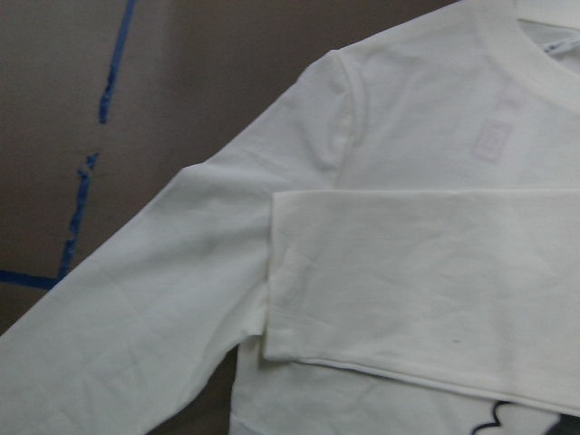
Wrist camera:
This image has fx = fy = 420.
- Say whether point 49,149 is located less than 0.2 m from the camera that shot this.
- no
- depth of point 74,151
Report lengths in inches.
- 14.6 in
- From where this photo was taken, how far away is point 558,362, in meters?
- 0.244 m
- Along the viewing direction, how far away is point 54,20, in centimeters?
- 41.4 cm
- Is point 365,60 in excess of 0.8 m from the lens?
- no
